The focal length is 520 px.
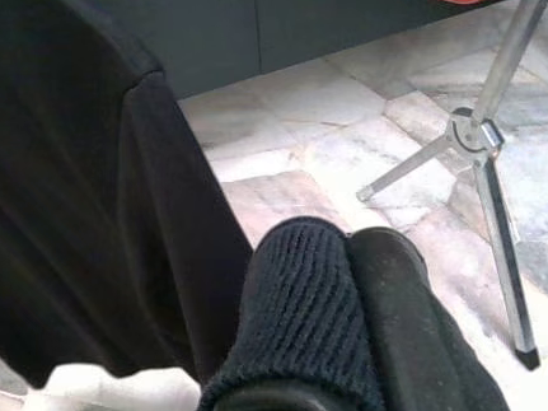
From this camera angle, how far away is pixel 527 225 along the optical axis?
3.224 ft

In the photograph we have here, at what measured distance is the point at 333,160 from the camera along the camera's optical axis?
112.9 centimetres

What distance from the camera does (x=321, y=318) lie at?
2.53 inches

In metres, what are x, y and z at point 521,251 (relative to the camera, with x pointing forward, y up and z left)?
(0.942, -0.082, -0.441)

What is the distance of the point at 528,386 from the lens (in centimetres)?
76.8

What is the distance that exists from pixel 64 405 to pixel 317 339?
2.747 ft

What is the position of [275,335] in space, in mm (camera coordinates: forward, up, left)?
(63, -16, 0)

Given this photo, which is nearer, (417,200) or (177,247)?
(177,247)

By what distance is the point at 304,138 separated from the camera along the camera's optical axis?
1.188 m

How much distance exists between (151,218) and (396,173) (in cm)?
70.5

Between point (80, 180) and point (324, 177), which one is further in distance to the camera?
point (324, 177)

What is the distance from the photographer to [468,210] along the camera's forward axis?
101.6 cm

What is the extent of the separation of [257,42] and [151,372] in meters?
0.586

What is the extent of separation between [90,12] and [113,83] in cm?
2.9

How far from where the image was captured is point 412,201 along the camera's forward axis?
1.038 m

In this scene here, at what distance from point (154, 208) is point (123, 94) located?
2.28 inches

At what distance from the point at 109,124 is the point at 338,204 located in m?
0.839

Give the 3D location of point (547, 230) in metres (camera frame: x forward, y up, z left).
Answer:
(0.974, -0.047, -0.501)

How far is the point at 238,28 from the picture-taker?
895 mm

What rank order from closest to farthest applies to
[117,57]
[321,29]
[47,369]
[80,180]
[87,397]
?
[117,57] < [80,180] < [47,369] < [87,397] < [321,29]

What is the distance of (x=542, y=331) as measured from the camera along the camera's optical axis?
0.832 meters

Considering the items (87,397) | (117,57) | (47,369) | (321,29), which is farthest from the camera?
(321,29)

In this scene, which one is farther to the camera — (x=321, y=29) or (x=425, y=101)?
(x=425, y=101)
